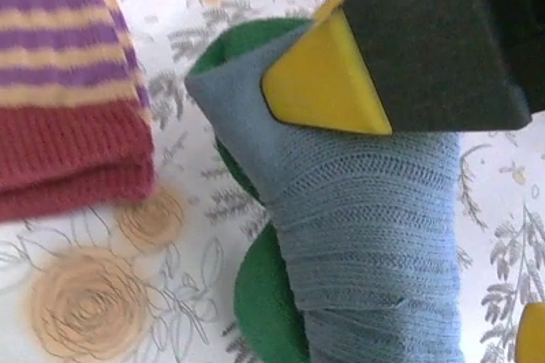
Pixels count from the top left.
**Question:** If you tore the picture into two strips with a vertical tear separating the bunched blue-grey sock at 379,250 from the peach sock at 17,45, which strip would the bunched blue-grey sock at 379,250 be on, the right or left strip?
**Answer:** right

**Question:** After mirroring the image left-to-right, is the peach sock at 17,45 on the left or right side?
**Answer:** right

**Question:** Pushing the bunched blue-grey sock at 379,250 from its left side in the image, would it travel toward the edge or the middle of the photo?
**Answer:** the edge

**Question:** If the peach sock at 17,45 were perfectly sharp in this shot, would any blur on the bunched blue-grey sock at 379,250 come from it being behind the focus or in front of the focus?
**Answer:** in front of the focus

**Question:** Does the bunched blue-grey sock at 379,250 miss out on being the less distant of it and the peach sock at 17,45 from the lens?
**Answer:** no

